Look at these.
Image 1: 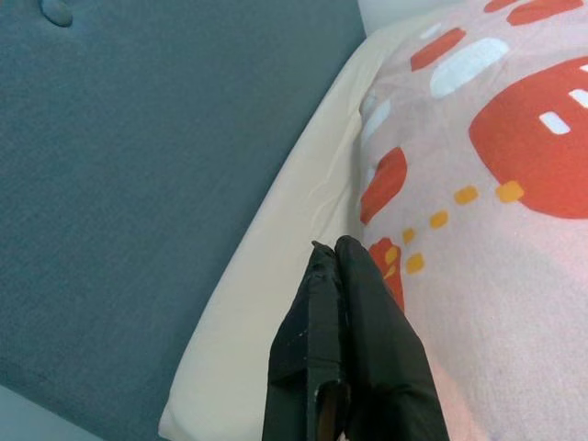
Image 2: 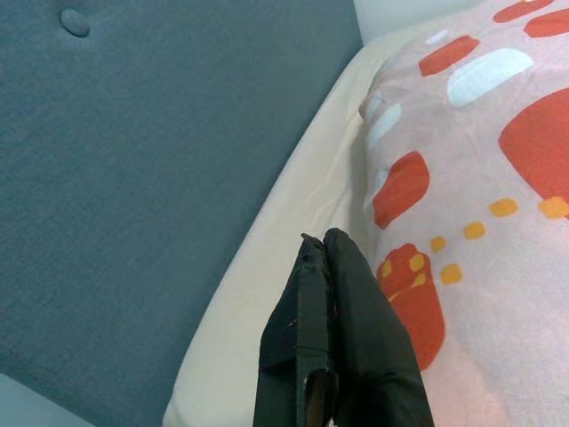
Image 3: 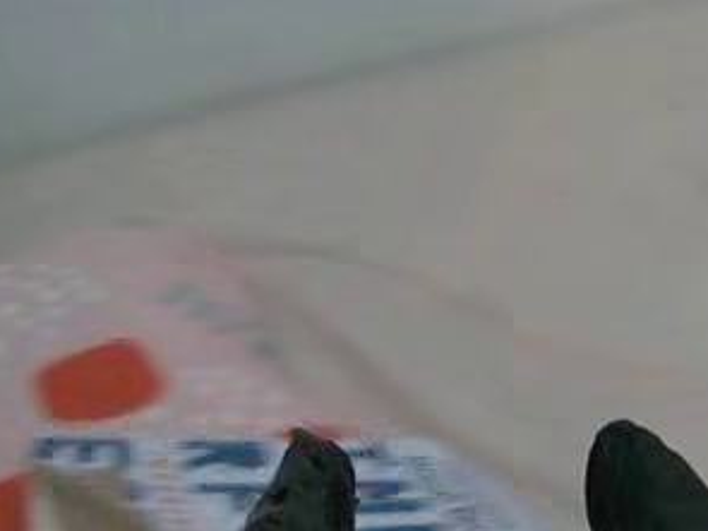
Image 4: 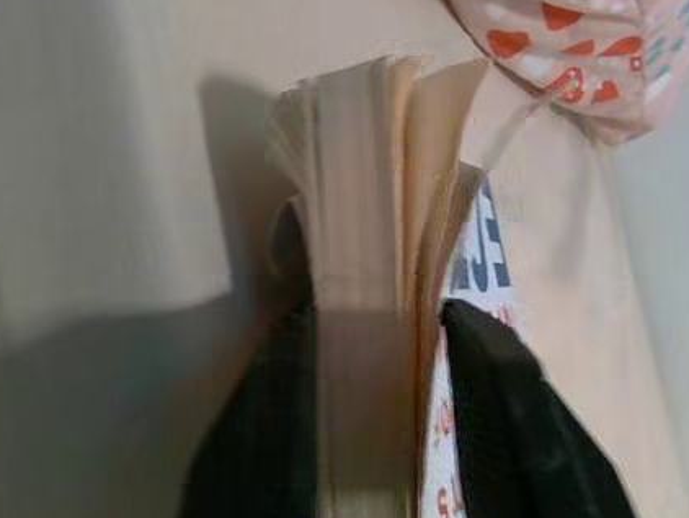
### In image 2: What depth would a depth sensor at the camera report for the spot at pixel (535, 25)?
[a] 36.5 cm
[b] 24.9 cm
[b] 24.9 cm

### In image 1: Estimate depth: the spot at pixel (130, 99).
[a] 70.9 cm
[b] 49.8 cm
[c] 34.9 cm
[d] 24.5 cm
[c] 34.9 cm

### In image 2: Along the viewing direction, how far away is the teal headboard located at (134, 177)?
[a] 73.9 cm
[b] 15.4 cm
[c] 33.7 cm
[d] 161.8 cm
[c] 33.7 cm

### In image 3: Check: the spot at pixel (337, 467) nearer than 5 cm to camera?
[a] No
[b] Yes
[a] No

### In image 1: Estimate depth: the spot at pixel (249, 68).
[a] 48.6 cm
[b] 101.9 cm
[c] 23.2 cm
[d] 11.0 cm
[a] 48.6 cm

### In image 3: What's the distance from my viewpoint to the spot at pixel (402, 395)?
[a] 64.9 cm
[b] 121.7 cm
[a] 64.9 cm

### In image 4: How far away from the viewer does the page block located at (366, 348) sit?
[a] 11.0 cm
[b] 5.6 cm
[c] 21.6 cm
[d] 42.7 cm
[a] 11.0 cm

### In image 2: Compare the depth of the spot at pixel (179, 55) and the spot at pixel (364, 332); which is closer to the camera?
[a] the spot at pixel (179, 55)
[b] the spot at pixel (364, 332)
[b] the spot at pixel (364, 332)

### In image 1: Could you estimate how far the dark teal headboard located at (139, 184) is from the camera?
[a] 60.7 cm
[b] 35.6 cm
[b] 35.6 cm

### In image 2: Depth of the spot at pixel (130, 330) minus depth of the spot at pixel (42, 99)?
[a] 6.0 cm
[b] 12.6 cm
[a] 6.0 cm

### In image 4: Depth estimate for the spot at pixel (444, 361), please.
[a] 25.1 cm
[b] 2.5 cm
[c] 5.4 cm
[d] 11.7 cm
[d] 11.7 cm

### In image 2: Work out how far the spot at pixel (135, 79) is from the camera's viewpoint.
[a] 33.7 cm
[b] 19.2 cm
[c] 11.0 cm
[a] 33.7 cm

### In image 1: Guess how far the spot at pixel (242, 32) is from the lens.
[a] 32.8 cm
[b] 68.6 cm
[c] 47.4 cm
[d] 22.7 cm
[c] 47.4 cm

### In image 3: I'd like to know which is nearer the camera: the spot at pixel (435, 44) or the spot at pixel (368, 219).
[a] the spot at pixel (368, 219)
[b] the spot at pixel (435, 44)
[a] the spot at pixel (368, 219)

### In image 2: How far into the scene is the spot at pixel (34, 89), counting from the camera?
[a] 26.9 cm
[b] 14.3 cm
[a] 26.9 cm

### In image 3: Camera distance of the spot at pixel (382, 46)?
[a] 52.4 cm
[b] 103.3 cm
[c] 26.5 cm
[b] 103.3 cm

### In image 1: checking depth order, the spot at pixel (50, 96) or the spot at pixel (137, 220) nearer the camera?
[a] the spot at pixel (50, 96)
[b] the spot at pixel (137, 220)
[a] the spot at pixel (50, 96)

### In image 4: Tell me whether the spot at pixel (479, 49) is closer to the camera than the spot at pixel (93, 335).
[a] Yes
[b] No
[b] No

